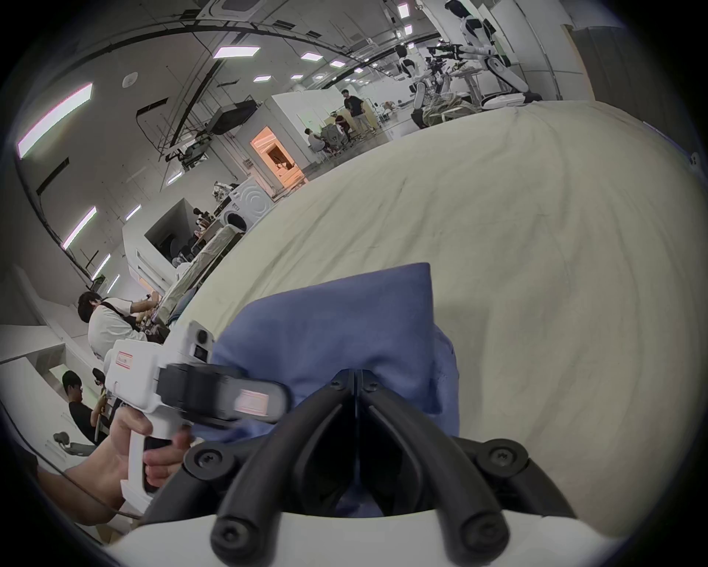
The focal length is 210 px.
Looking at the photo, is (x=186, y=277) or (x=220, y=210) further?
(x=220, y=210)

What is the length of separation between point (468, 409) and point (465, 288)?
0.092 m

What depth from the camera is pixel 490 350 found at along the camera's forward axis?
112 mm

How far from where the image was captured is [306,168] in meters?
6.766

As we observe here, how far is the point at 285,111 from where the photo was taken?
526.8 cm

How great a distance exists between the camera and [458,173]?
280 millimetres

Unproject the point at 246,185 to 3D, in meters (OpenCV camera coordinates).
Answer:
(-1.499, -1.377, 2.479)

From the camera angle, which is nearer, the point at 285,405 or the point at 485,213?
the point at 285,405

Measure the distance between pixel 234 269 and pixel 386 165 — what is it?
1.876ft

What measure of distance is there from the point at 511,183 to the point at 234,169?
28.562ft

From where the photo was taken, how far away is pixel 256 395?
11.6cm

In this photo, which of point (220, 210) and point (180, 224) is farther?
point (180, 224)

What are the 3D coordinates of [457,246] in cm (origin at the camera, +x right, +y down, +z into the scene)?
(10.0, -3.7, 18.6)

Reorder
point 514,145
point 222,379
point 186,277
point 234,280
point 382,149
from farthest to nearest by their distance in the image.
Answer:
point 186,277, point 382,149, point 234,280, point 514,145, point 222,379

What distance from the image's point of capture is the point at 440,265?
0.182 meters

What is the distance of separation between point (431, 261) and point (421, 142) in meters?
0.548

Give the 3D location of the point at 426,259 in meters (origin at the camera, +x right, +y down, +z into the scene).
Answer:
(0.071, -0.024, 0.197)

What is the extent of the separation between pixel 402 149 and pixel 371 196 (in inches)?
12.95

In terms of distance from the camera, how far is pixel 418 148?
1.617 ft

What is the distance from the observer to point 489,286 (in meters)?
0.140

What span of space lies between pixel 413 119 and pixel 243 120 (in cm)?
611.6

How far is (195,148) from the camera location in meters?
4.867

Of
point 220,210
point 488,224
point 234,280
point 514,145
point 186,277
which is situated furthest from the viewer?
point 220,210
